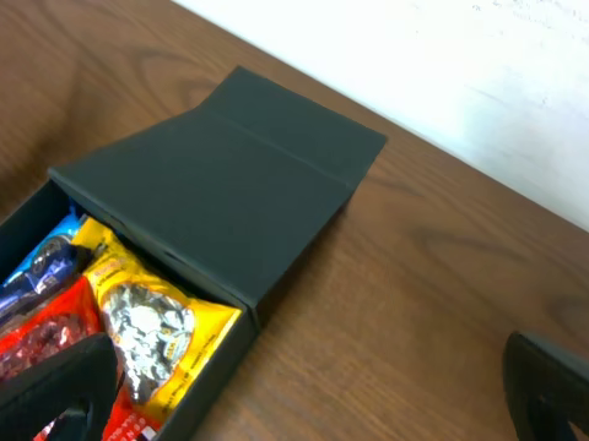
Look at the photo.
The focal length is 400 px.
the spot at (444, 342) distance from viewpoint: 33.8 cm
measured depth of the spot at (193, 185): 34.5 cm
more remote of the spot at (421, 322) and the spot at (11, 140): the spot at (11, 140)
